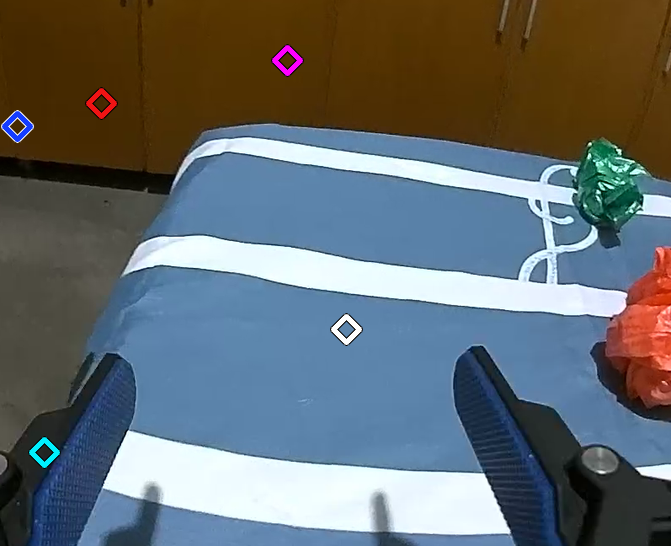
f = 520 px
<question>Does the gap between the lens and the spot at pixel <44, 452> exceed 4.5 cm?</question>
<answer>Yes.</answer>
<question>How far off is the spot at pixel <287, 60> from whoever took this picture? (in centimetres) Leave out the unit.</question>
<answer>97.8</answer>
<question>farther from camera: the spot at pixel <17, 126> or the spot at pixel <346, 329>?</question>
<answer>spot at pixel <17, 126></answer>
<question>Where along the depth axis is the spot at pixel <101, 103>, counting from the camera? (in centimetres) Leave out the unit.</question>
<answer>101.5</answer>
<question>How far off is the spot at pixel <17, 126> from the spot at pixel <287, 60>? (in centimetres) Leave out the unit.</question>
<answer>67.7</answer>
